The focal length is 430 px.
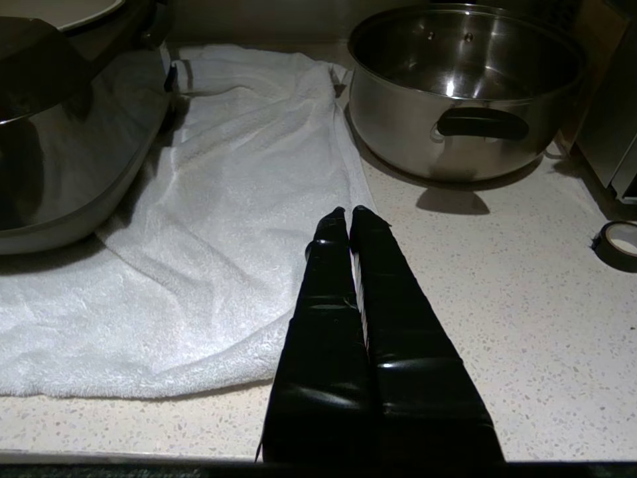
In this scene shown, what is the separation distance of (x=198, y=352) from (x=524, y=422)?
0.239 meters

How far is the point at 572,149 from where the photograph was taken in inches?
19.37

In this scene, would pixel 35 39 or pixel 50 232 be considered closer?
pixel 35 39

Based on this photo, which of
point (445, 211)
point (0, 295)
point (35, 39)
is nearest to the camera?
point (35, 39)

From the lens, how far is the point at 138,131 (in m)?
0.416

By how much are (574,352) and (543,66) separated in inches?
13.49

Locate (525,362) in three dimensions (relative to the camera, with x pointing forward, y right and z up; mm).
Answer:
(323, 157, -94)

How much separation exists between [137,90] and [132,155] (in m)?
0.067

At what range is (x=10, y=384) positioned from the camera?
0.306 meters

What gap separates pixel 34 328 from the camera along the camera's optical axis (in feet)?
1.112

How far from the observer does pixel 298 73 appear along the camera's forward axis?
611 mm

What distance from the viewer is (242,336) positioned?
33.2 centimetres

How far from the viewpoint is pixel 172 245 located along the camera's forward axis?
39.5cm

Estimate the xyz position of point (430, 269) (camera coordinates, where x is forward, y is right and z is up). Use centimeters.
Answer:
(38.5, 10.0, -2.8)

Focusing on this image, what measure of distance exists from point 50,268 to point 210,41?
44.8cm

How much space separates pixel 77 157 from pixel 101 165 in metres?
0.025

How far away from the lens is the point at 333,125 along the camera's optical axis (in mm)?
545

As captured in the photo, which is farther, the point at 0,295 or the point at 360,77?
the point at 360,77

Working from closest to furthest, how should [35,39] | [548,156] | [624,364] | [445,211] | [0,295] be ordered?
[35,39], [624,364], [0,295], [445,211], [548,156]

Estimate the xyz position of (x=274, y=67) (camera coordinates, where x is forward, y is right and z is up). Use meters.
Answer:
(0.619, -0.064, 0.248)

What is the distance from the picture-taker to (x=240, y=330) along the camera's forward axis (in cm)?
33.6

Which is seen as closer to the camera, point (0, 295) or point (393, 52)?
point (0, 295)

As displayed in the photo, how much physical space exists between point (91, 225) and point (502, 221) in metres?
0.385
